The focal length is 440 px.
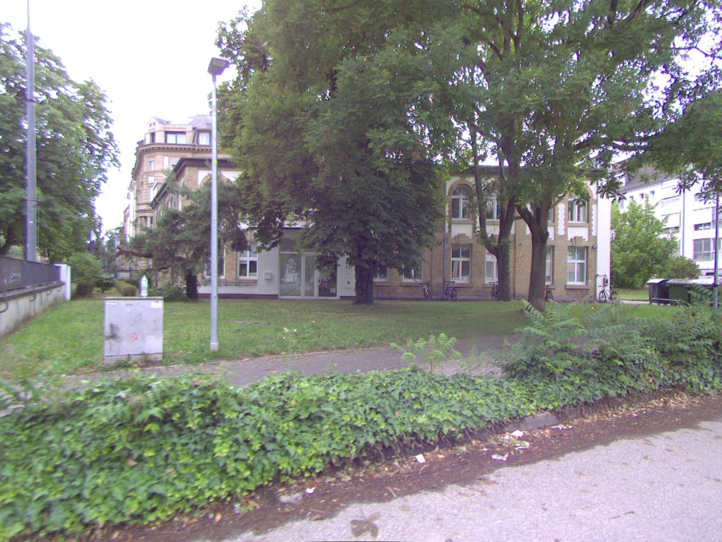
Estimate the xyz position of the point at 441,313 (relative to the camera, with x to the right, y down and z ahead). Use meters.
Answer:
(2.38, 1.20, 13.13)

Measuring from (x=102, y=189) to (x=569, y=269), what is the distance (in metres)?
32.4

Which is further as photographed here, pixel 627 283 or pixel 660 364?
pixel 627 283

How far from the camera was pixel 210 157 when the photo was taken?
715 cm

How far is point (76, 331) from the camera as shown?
8.91 metres

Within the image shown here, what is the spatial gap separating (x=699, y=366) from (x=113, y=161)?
3505 centimetres

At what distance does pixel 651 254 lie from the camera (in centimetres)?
3920

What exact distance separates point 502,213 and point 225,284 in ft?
48.8

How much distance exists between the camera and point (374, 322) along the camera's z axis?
1078 centimetres

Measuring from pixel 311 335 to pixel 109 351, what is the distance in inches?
136

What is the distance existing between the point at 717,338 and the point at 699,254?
51244 mm

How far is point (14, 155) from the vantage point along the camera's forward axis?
24.6 metres

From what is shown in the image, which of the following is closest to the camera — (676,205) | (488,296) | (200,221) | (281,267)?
(200,221)

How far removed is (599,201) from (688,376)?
24.0 m

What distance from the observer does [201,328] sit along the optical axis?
9258 millimetres

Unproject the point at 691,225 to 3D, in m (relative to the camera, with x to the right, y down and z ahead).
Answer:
(36.14, -4.78, 48.48)

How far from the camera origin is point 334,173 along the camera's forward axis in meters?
10.7

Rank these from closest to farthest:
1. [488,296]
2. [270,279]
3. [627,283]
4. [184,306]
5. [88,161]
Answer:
[184,306], [488,296], [270,279], [88,161], [627,283]

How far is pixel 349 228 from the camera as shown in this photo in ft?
41.6

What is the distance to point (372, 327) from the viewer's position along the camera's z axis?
9.98 meters

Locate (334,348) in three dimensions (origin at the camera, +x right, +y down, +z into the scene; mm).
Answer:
(-468, 1325, 7838)

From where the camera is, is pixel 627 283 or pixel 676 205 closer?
pixel 627 283

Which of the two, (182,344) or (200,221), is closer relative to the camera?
(182,344)
